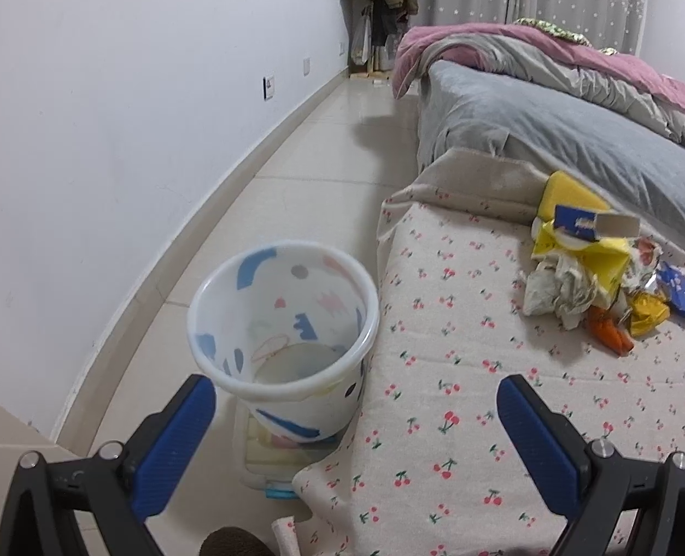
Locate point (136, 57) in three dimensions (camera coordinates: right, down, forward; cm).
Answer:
(-41.5, -44.0, 46.8)

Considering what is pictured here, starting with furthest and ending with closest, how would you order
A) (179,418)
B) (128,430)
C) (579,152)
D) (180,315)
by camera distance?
(180,315)
(128,430)
(579,152)
(179,418)

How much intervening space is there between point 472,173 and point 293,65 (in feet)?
4.286

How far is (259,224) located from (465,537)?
0.881 metres

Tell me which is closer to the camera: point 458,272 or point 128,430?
point 458,272

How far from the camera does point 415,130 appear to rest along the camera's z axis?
4.791 ft

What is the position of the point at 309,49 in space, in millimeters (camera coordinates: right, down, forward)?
(-181, -1185, 1452)

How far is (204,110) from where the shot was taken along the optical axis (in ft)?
2.504

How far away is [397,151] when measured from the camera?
1.269 meters

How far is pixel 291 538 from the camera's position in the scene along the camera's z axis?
20.4 centimetres

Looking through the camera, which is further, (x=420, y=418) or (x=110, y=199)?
(x=110, y=199)

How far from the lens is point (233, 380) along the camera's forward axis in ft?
0.840

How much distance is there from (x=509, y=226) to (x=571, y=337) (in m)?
0.167

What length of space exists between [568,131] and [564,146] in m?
0.034

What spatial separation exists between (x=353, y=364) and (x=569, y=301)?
20.0 cm

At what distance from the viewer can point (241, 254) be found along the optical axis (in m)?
0.364

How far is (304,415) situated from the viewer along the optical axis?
0.316 m

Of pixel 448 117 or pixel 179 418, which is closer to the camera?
pixel 179 418

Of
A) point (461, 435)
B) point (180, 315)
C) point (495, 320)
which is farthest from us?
point (180, 315)

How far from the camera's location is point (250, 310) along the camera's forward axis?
404mm

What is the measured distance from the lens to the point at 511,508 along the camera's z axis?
0.551 ft

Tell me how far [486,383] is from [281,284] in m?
0.262

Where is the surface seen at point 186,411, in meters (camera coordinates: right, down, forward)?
(-0.045, 0.038, 0.083)
